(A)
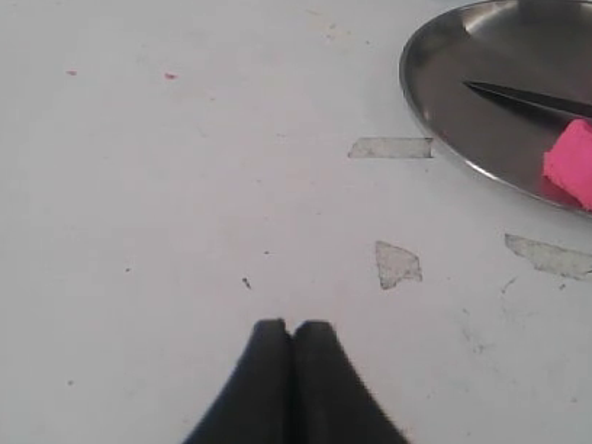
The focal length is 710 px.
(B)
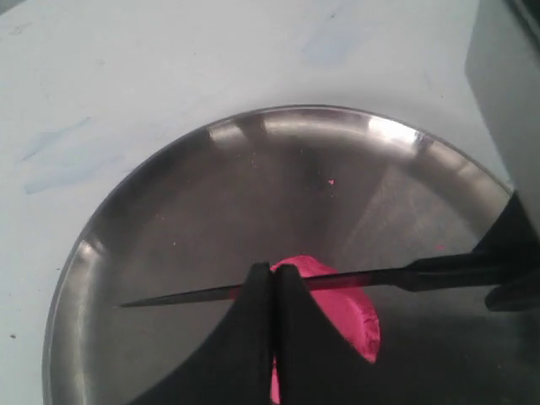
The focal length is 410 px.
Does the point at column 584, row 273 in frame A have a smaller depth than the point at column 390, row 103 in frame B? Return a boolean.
False
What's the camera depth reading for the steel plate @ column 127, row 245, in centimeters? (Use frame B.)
24.1
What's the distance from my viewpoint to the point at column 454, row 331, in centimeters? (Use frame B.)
20.8
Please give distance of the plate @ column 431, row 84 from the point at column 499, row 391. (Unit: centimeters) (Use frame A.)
23.1
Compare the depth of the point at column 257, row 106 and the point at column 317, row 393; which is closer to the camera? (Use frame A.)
point at column 317, row 393
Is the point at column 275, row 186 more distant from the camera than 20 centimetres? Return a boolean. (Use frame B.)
True
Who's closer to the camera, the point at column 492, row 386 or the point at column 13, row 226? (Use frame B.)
point at column 492, row 386
